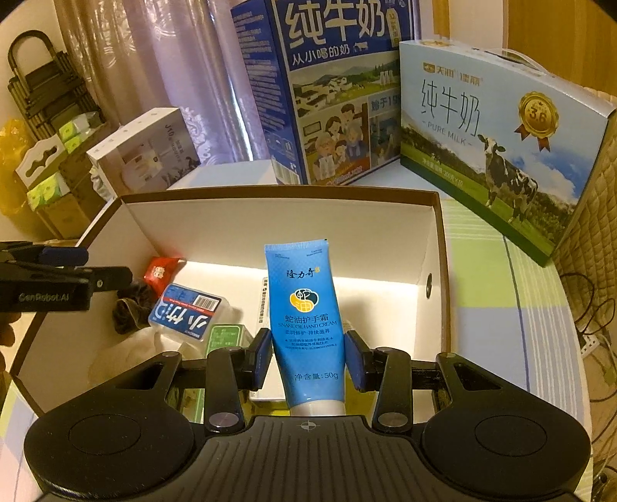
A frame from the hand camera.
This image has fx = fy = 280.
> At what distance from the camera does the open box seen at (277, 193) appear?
235 mm
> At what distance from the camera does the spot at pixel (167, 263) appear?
335 mm
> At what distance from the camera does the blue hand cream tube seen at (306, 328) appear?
144 mm
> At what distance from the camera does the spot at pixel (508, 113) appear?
213 mm
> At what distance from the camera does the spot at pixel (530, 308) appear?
242 mm
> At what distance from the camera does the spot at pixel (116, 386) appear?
62 mm
